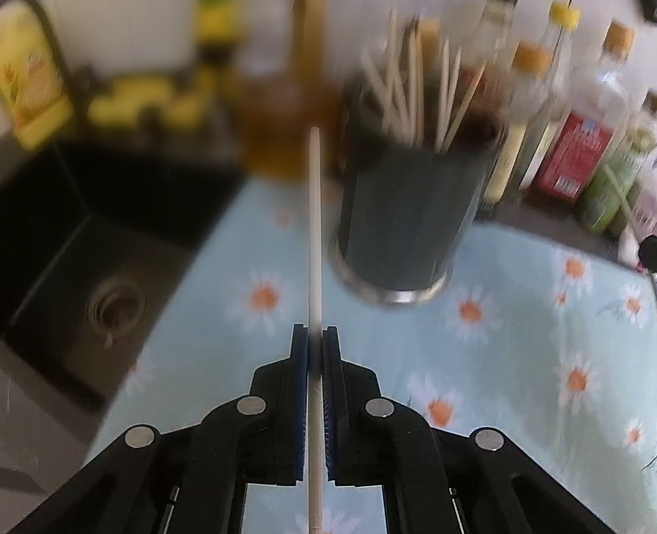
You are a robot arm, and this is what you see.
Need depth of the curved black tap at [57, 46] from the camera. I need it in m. 0.324 meters or so.
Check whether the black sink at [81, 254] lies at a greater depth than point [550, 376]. Yes.
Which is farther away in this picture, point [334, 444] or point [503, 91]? It's point [503, 91].
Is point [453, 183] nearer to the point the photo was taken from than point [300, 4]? Yes.
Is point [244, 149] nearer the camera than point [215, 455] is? No.
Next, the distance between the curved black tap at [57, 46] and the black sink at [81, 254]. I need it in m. Around 0.368 meters, point to point.
